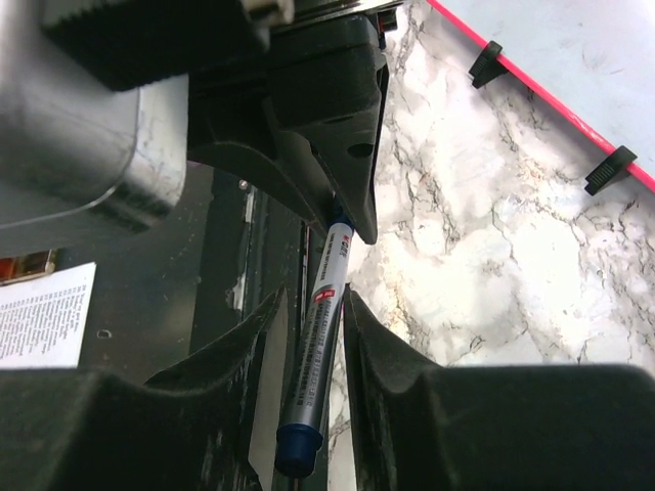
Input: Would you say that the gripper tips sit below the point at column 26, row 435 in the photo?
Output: no
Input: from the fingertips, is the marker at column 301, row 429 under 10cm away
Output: yes
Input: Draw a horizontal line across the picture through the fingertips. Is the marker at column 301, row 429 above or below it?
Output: below
